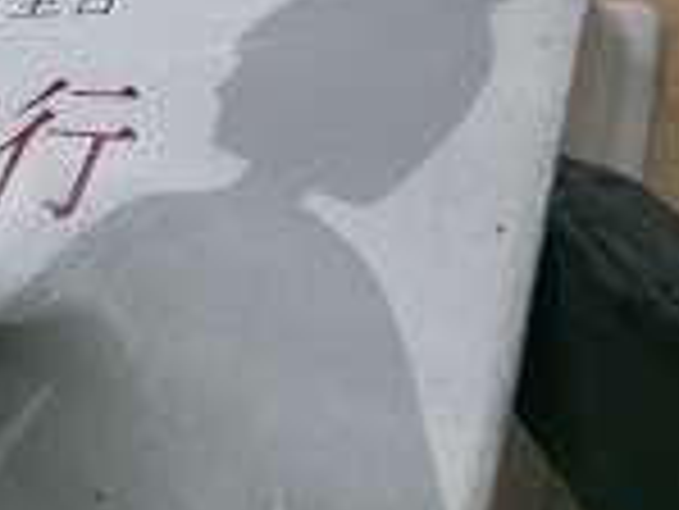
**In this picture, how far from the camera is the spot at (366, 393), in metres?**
0.079 metres

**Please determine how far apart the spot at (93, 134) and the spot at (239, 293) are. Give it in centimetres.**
2.7 centimetres

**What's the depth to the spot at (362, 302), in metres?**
0.083 metres

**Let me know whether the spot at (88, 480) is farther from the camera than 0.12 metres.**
no

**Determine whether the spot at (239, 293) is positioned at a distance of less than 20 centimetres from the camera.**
yes

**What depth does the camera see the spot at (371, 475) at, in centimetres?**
7.7 centimetres

